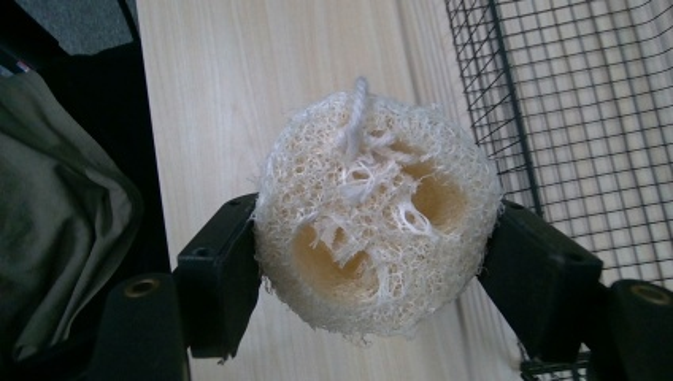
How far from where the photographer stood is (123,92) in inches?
14.81

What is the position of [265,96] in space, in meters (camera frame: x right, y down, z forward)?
(-0.055, -0.074, 0.272)

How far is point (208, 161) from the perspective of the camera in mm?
270

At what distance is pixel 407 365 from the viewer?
0.24 meters

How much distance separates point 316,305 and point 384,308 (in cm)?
1.5

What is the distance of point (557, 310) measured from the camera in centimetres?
6.4

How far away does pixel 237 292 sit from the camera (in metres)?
0.07

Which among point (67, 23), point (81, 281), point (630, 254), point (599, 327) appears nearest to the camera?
point (599, 327)

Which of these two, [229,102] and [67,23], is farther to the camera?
[67,23]

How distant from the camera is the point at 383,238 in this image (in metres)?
0.07

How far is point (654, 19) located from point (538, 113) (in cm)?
10.8

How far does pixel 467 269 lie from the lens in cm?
7.5

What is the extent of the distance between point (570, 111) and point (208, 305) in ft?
0.93

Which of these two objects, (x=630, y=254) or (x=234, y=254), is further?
(x=630, y=254)

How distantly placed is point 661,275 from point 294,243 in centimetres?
29.2

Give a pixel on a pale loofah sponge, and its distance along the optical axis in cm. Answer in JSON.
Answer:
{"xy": [378, 218], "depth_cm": 7.1}

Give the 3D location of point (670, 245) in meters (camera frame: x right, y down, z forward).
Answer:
(0.234, 0.039, 0.240)

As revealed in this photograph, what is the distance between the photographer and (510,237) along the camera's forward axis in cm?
7.7
